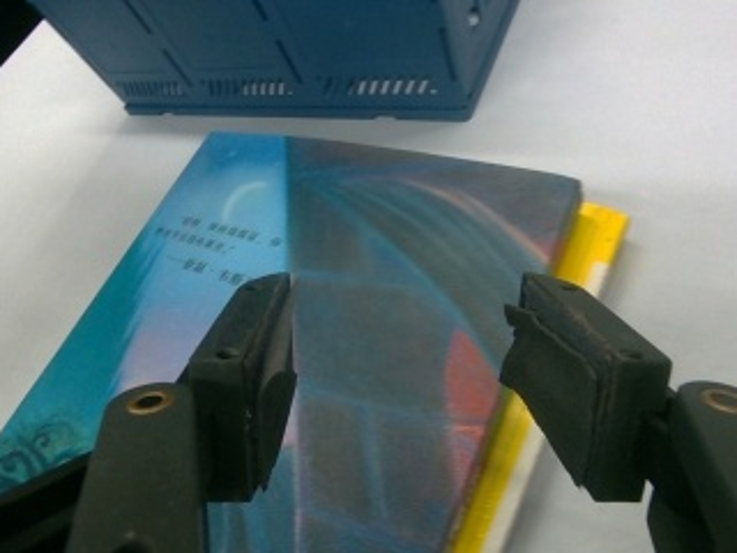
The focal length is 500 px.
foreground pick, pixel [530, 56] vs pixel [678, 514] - Pixel [678, 514]
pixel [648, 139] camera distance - 19 centimetres
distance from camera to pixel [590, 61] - 22 centimetres
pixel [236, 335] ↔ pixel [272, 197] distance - 13 centimetres
